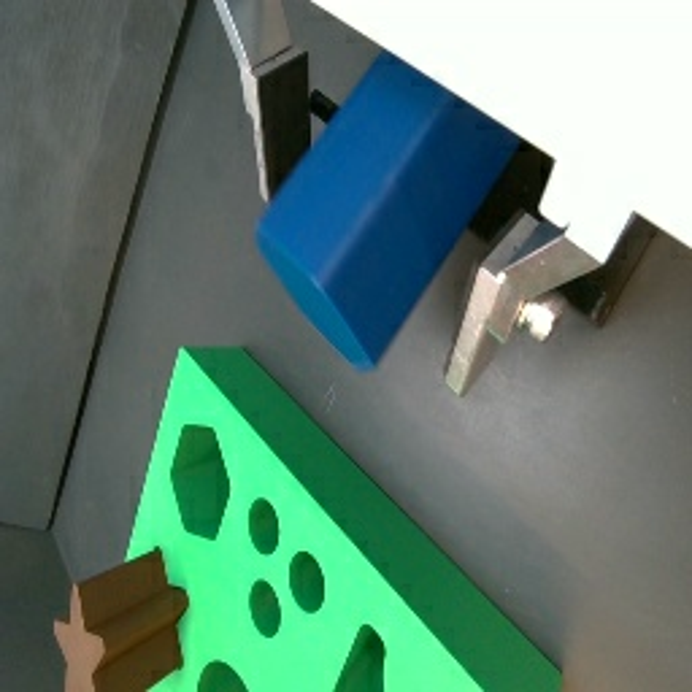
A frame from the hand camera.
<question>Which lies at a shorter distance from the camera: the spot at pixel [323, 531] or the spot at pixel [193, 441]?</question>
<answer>spot at pixel [323, 531]</answer>
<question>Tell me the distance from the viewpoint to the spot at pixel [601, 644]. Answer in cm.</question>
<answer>17.8</answer>
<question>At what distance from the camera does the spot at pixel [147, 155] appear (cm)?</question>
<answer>35.9</answer>
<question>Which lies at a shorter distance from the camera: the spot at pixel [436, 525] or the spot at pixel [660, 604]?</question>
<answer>spot at pixel [660, 604]</answer>
